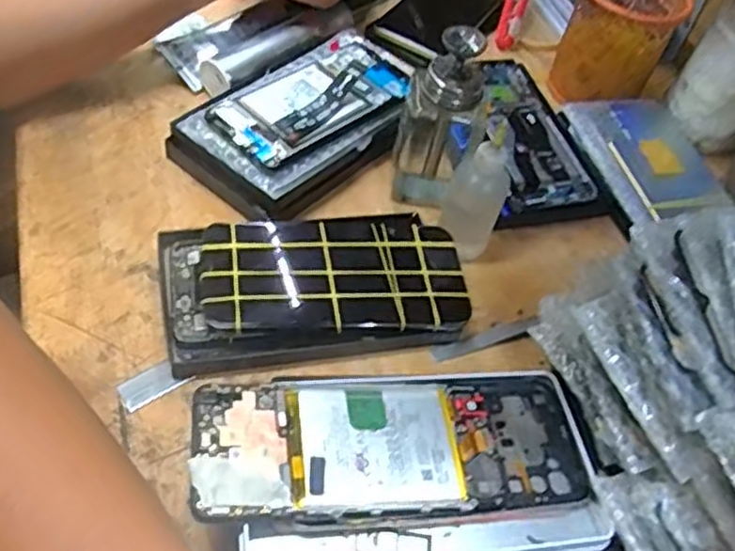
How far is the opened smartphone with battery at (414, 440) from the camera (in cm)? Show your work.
Endpoints: (188, 459), (583, 450)
Physical span ≈ 20.2 cm
Apparent span = √((583 − 188)² + (459 − 450)²) = 395 px
Focal length ≈ 700 px
Distance from the camera = focal length × physical span / apparent span = 700 × 20.2 / 395 = 35.8 cm
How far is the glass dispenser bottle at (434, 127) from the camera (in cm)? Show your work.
Endpoints: (465, 25), (423, 206)
Physical span ≈ 12.7 cm
Apparent span = √((465 − 423)² + (206 − 25)²) = 186 px
Distance from the camera = focal length × physical span / apparent span = 700 × 12.7 / 186 = 47.8 cm
